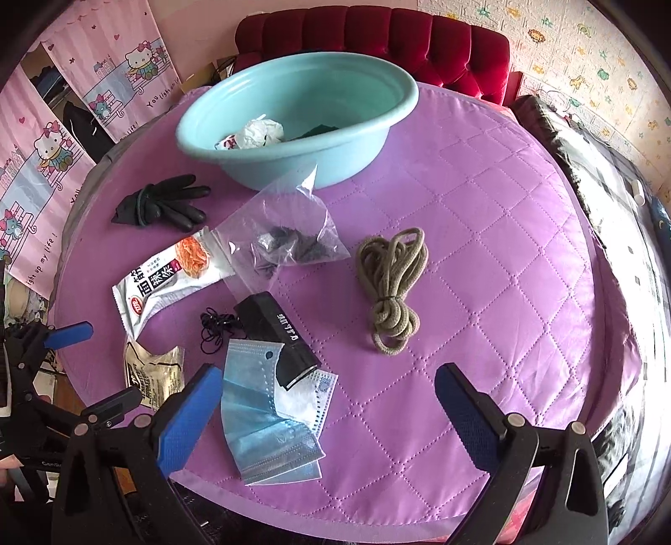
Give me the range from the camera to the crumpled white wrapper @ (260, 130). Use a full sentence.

Seen from the camera, the crumpled white wrapper @ (260, 130) lies at a depth of 259mm.

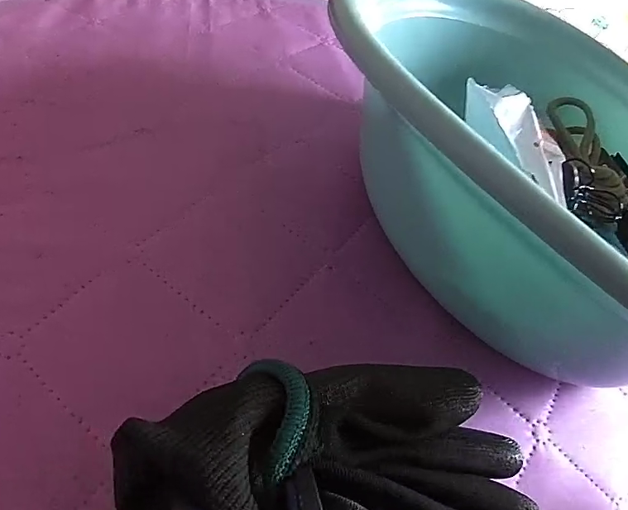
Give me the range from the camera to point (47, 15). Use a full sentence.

Seen from the camera, point (47, 15) lies at a depth of 300mm.

